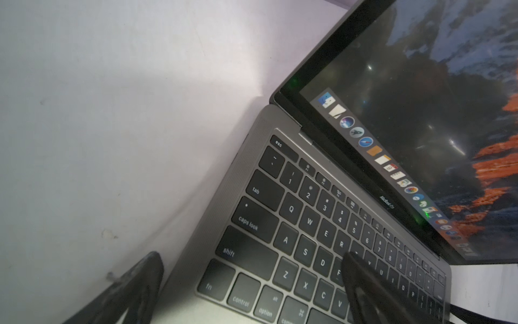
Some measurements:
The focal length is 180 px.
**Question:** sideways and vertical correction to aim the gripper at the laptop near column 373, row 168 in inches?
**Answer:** right 4; up 0

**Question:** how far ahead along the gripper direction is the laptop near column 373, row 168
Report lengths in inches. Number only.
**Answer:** 3

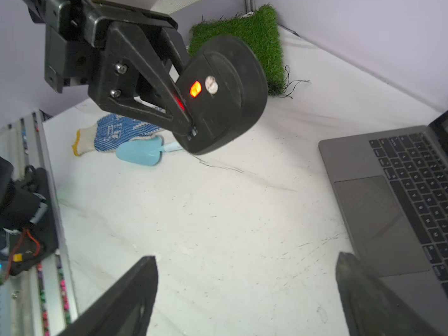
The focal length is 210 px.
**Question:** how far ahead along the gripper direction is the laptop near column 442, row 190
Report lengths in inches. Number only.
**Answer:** 9

